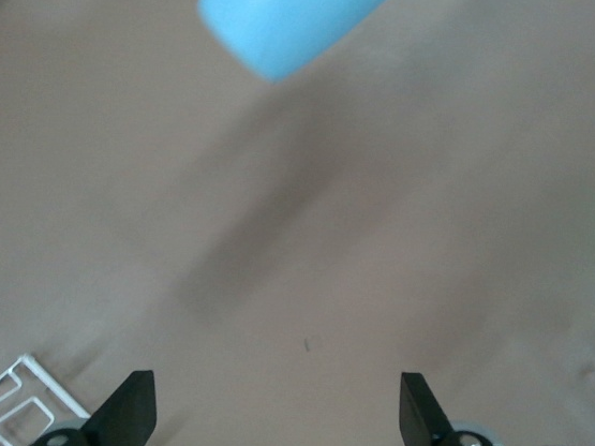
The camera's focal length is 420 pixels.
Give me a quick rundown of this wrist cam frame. The view is mostly a plain grey-beige surface with soft shadows across it. Two black gripper fingers poke in along the bottom, spread apart with nothing between them. A blurry light blue object hangs in at the top edge, and part of a white frame-like item shows at the lower left.
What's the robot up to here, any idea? Can't tell the task from this frame, but the gripper is open and empty over a mostly bare surface.
Kindly provide the distance between pixel (368, 442) and the point @ (5, 402). 531 millimetres
Given 400 millimetres, is pixel (218, 109) nearer the camera than that? Yes or no? no
How far back from the lens is pixel (392, 250)? 630 millimetres
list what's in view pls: two black gripper fingers, a light blue object, a white frame-like item, a greyish surface
Please report the distance between the lens and the point @ (5, 402). 581 millimetres
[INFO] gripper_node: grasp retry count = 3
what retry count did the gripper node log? It logged a grasp retry count of 3.
